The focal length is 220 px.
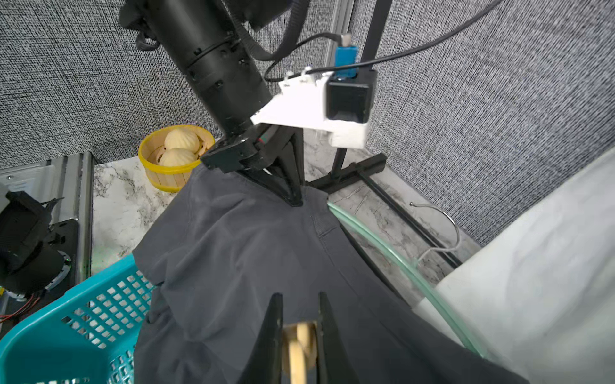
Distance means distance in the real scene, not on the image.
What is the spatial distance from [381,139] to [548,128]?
0.363 metres

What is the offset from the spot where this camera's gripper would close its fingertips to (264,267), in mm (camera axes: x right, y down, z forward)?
(-33, 18, 100)

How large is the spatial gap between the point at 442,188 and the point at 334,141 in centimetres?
53.9

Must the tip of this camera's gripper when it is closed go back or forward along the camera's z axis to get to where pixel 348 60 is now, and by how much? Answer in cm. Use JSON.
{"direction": "forward", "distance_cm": 4.6}

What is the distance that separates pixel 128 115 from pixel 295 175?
56.3 cm

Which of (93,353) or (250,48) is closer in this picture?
(250,48)

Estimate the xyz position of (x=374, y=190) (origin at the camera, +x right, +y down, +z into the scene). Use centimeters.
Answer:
(19.6, 1.0, 55.9)

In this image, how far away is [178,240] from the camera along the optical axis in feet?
0.797

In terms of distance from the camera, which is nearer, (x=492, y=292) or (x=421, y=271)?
(x=492, y=292)

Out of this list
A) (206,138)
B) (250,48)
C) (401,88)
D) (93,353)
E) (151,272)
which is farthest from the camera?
(401,88)

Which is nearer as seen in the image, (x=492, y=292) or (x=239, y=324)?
(x=239, y=324)

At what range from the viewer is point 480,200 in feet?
1.640

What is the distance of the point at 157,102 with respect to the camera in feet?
1.838

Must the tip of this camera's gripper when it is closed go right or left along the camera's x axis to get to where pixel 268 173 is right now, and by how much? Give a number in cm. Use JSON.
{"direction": "left", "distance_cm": 3.0}

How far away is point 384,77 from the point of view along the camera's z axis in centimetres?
63.9

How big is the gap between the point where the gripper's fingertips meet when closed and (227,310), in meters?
0.141

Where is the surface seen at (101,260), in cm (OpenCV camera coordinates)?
(-35.0, 12.2, 37.7)

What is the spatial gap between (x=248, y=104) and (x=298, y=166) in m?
0.072

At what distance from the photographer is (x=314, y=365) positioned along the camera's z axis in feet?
0.238

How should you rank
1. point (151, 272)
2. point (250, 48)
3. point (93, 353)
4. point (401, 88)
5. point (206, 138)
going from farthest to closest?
point (401, 88)
point (206, 138)
point (93, 353)
point (151, 272)
point (250, 48)

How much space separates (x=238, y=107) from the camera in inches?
6.90

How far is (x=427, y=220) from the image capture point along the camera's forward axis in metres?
0.532

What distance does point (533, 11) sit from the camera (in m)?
0.367

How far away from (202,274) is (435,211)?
0.564 metres

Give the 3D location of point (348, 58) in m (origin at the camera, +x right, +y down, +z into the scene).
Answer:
(0.032, -0.078, 0.141)

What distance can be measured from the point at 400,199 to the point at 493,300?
0.307 meters

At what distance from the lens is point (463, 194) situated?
1.736 feet
